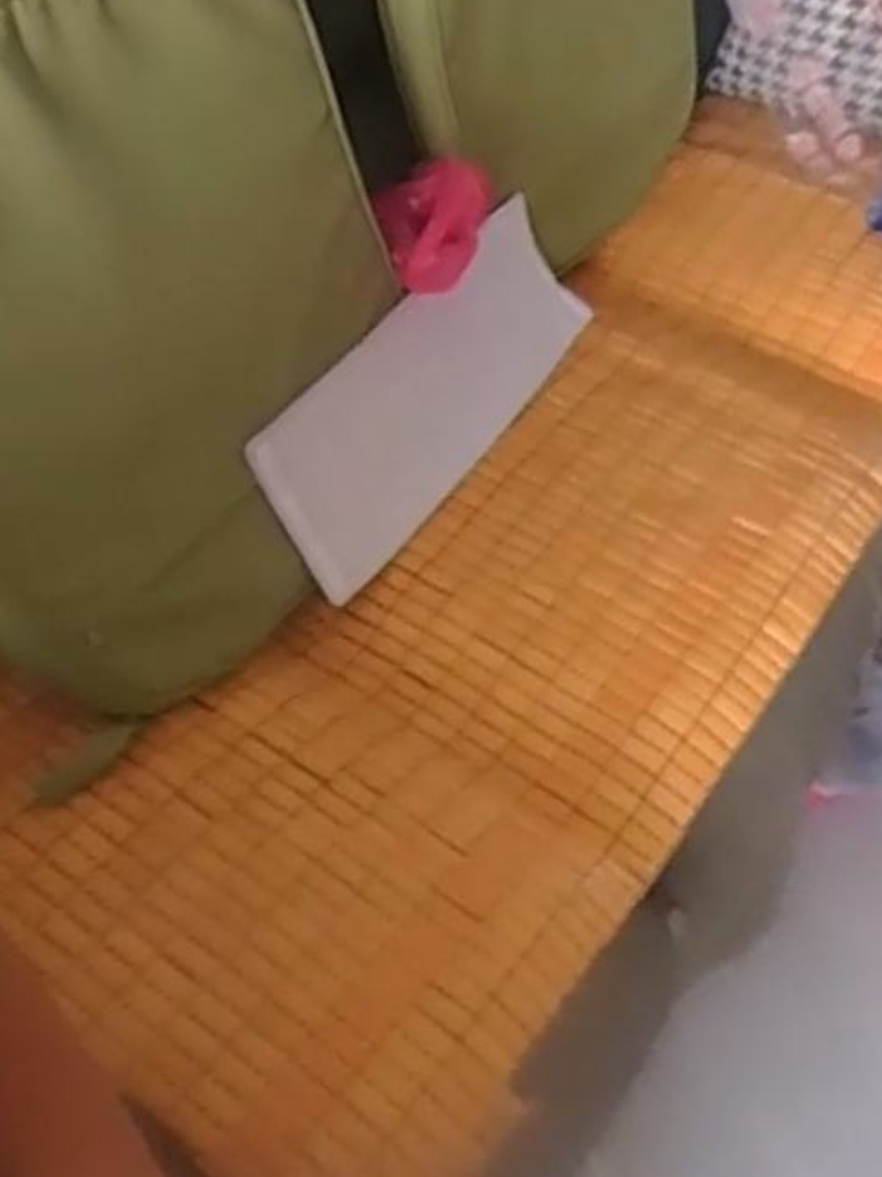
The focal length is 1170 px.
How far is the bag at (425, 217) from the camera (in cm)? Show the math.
Edge pixels: (434, 159), (434, 294)
True size ≈ 11.1 cm
Apparent size = 294 − 159 = 135 px
Distance from the camera = focal length × true size / apparent size = 1170 × 11.1 / 135 = 96.2 cm
